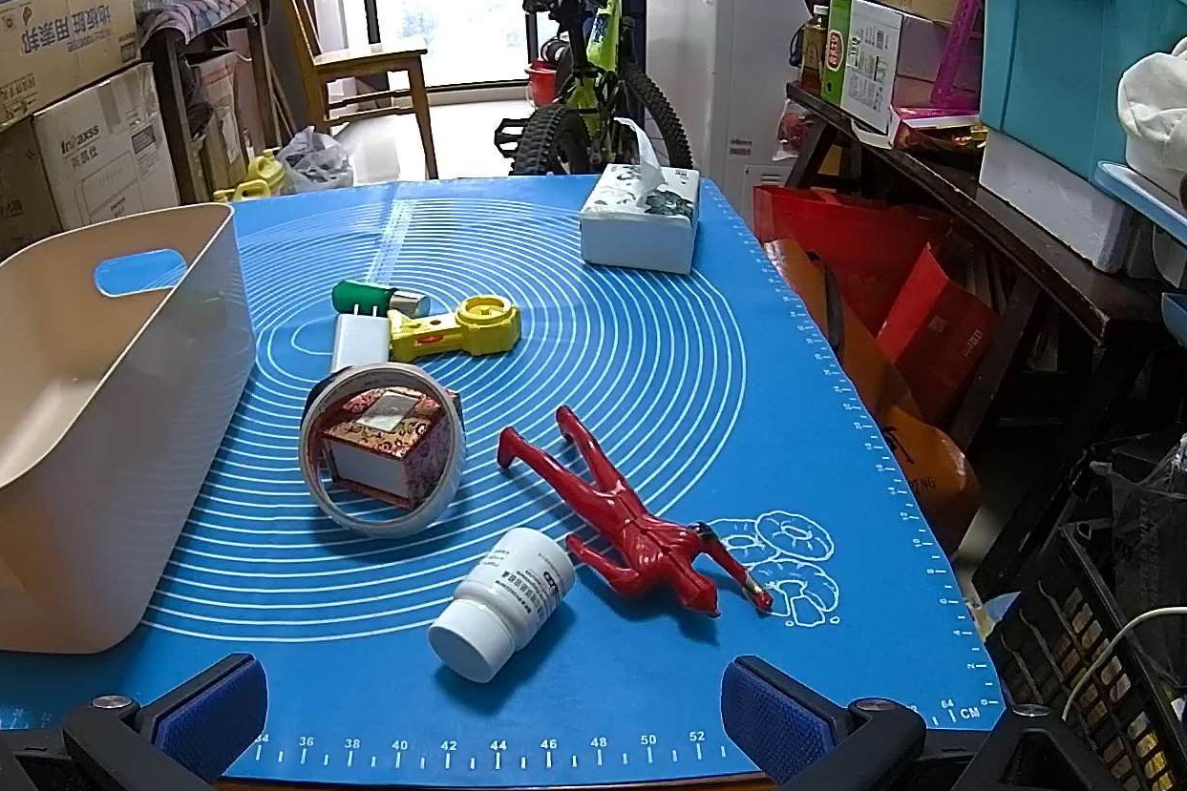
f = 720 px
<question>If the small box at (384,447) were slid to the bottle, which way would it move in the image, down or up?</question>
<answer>Down</answer>
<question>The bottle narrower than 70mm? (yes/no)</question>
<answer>Yes</answer>
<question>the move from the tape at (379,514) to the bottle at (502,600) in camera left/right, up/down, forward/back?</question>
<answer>Right 64mm, down 32mm and back 88mm</answer>
